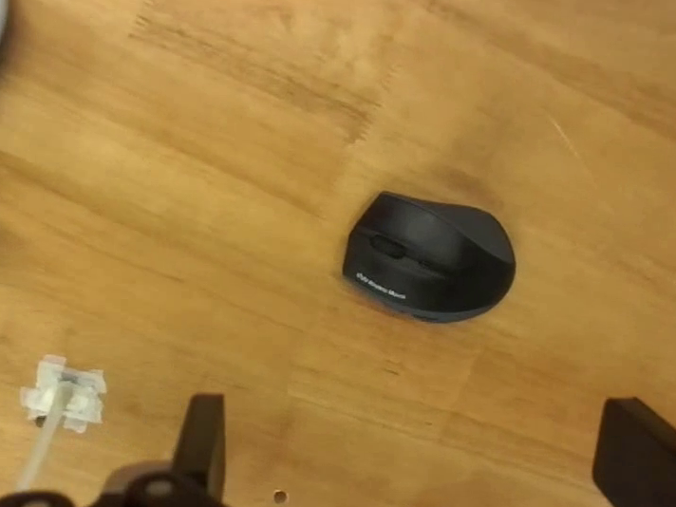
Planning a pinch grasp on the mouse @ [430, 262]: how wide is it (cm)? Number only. 6.6
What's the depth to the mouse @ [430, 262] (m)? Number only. 0.384
